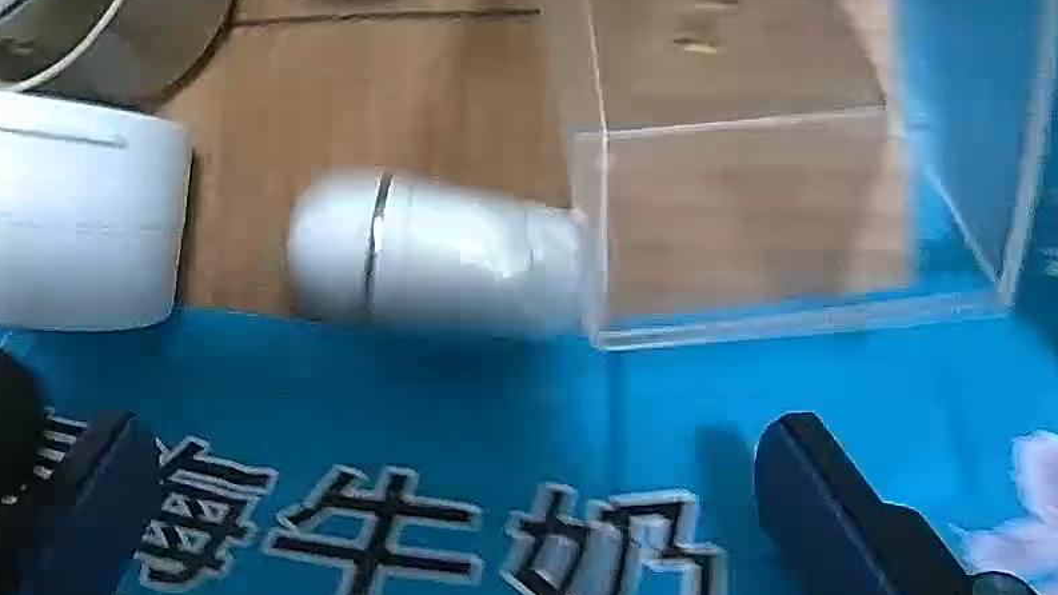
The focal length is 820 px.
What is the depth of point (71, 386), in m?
0.157
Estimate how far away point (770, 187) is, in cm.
15.4
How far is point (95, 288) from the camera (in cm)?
13.5
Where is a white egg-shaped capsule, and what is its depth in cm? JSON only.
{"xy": [435, 251], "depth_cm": 13.7}
